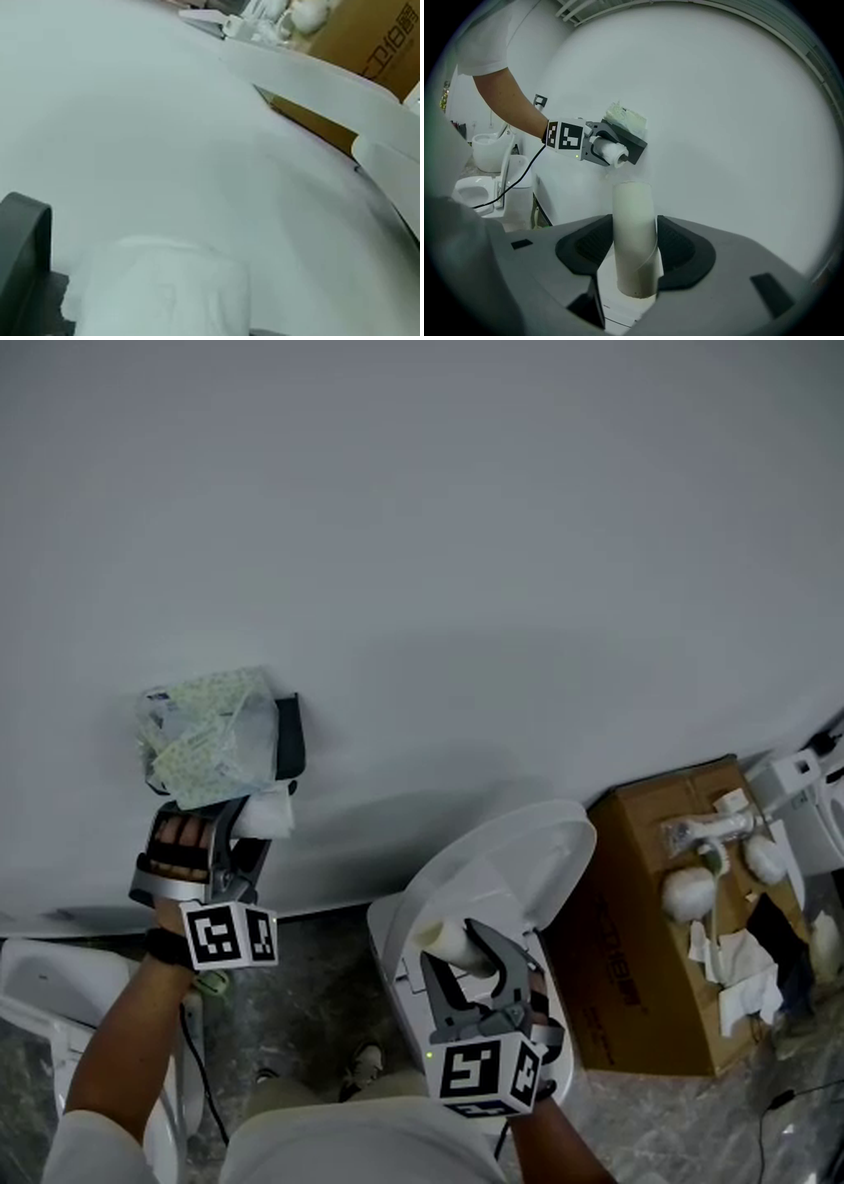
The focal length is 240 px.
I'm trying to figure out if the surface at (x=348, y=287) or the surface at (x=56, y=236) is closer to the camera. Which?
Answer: surface at (x=56, y=236)
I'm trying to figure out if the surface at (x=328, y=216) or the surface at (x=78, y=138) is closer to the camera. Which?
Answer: surface at (x=78, y=138)
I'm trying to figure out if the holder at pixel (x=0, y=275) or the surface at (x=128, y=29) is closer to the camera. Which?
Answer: holder at pixel (x=0, y=275)
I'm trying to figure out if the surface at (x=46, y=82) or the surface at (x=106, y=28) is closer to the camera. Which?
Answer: surface at (x=46, y=82)
